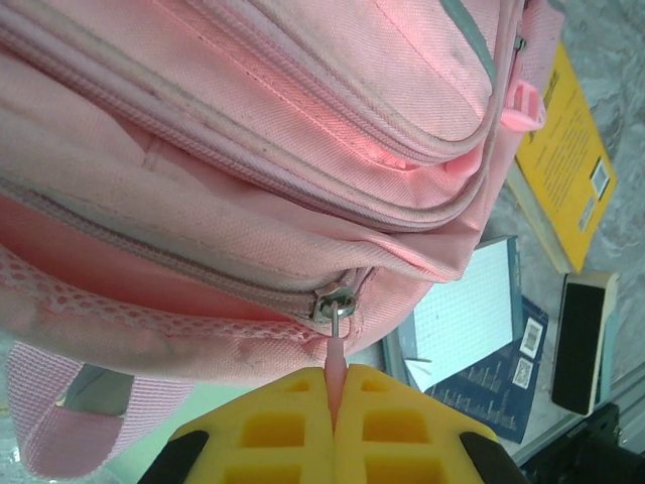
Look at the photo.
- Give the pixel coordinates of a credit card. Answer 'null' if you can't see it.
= null
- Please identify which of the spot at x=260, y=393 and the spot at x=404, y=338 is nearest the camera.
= spot at x=260, y=393
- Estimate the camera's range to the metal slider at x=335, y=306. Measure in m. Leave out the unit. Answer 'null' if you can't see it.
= 0.109
